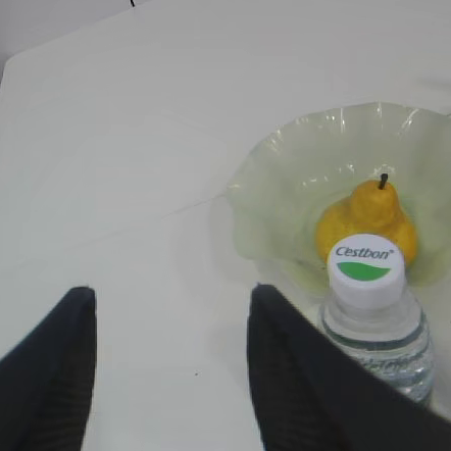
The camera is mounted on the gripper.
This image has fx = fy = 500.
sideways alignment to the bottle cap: 3.4 inches to the right
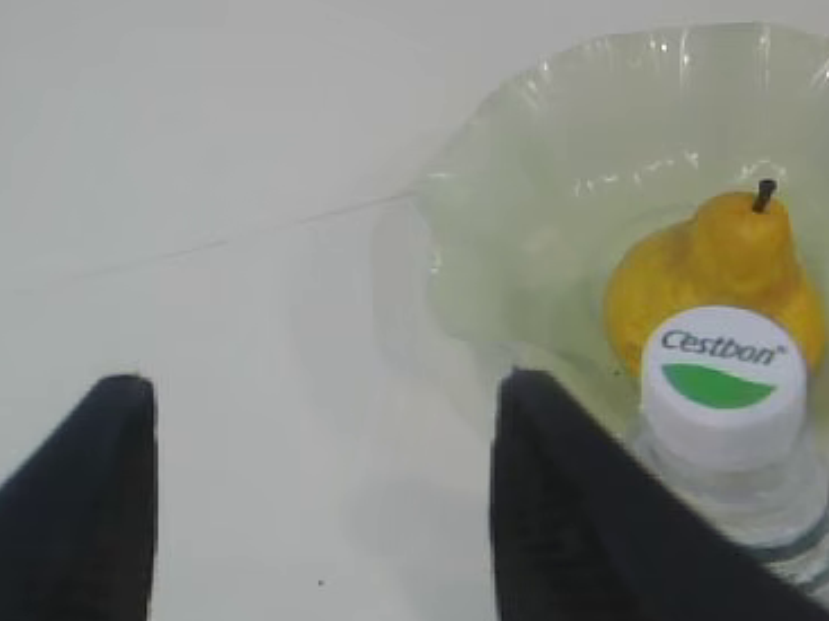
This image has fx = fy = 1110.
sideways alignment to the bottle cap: 3.3 inches to the right
